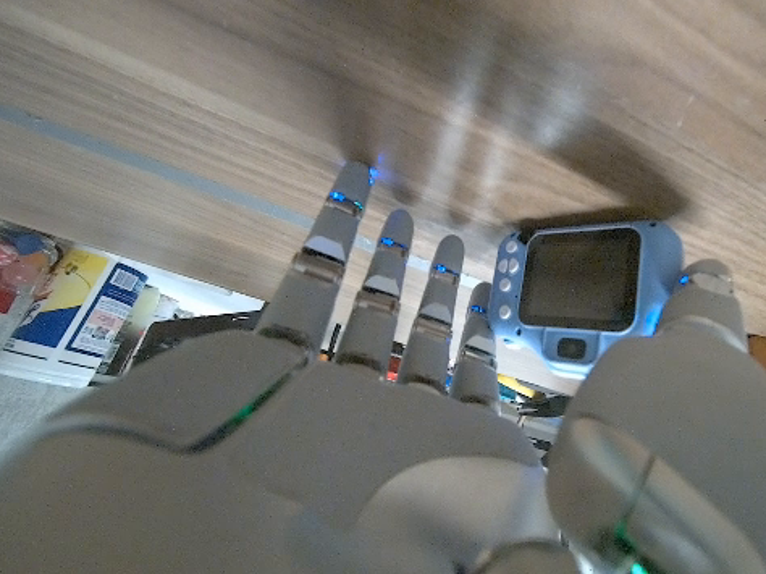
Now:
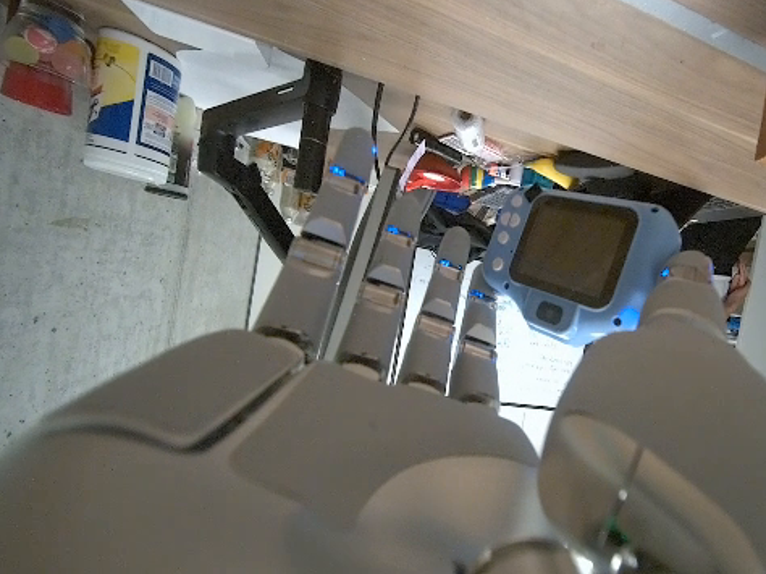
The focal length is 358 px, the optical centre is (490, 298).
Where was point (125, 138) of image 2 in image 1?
[53, 343]
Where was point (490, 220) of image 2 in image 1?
hidden
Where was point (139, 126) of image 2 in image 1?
[76, 331]
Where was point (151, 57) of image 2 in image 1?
[118, 266]
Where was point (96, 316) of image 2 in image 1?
out of view
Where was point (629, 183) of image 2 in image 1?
hidden
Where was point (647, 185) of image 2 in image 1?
hidden
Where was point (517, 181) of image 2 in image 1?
hidden
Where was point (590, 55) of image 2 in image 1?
hidden
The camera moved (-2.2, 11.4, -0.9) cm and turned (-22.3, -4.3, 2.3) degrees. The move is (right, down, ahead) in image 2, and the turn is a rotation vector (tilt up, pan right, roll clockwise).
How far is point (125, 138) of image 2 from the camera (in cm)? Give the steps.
In image 1: (53, 343)
Lens distortion: small, but non-square pixels can throw off triangulation
Depth ≈ 60.0 cm
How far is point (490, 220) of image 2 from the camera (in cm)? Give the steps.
In image 1: hidden, so can't triangulate
Depth ≈ 148.1 cm
